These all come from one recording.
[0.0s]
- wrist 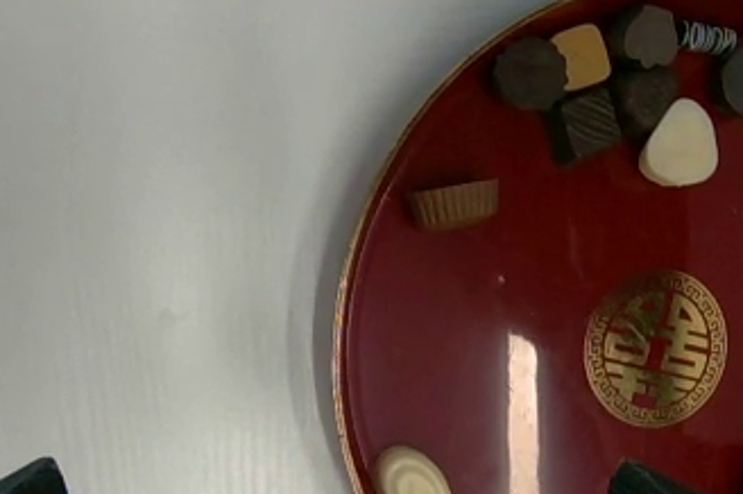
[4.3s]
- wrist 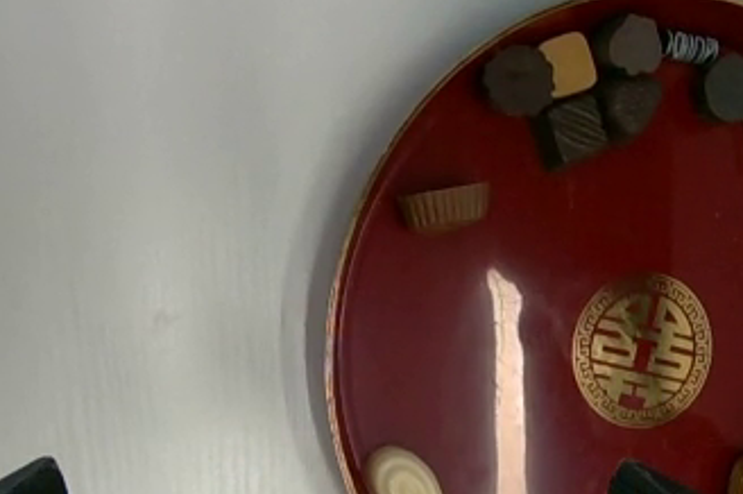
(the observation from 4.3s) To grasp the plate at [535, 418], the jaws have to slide right.
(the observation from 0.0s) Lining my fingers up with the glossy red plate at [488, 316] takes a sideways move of 6.0 cm to the right.
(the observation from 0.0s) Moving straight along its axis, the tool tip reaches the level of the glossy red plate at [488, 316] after 17.3 cm.
